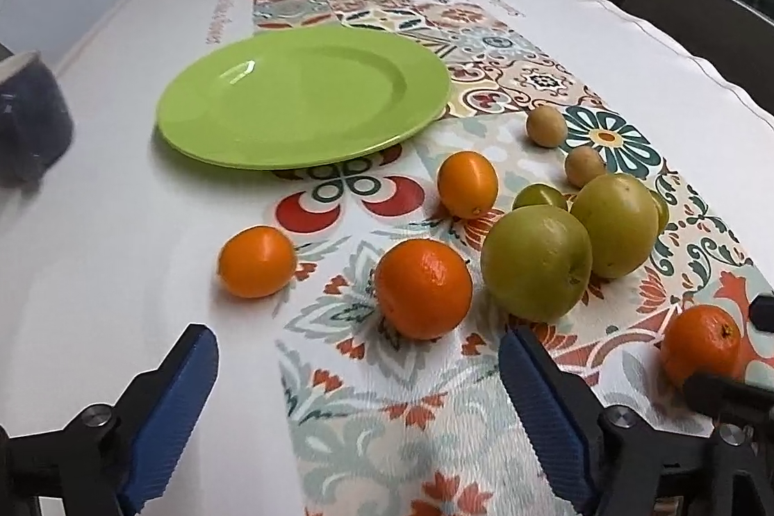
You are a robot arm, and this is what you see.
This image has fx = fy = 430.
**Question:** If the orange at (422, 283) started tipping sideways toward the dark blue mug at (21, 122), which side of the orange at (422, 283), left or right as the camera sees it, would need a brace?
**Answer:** Left

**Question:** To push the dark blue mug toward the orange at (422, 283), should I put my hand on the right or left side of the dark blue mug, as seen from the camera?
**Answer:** Left

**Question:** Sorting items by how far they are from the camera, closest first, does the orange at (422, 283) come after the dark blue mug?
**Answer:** No

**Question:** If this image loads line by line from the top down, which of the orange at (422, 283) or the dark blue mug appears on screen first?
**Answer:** The dark blue mug

